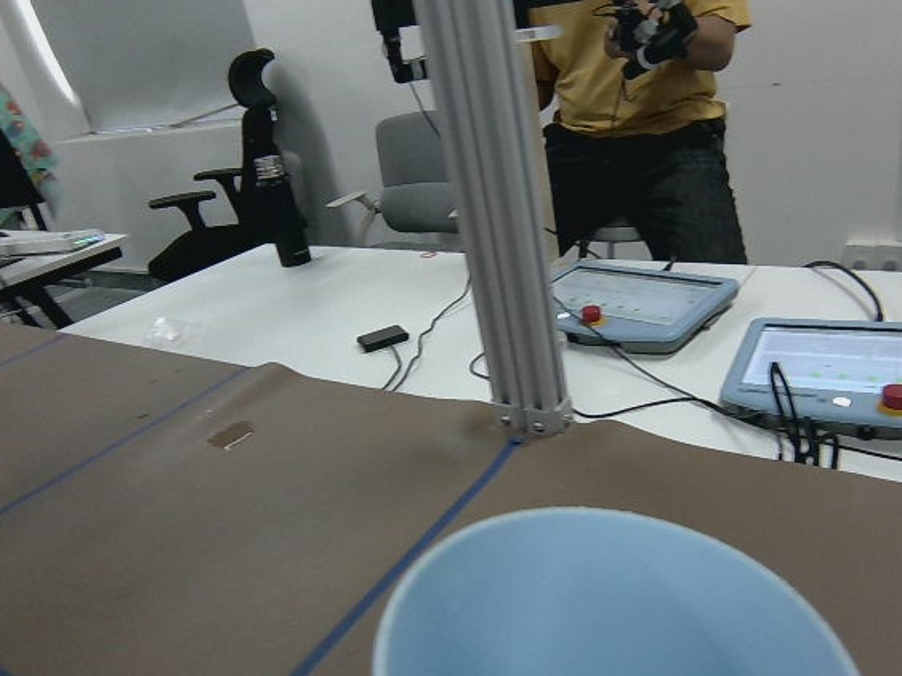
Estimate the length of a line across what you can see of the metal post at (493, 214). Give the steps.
True span ≈ 6.3 cm
Edge pixels: (460, 221), (540, 206)
Span in the image = √((540 − 460)² + (221 − 206)²) = 81 px
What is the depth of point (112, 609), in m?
0.521
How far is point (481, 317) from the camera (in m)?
0.606
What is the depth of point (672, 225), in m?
1.563
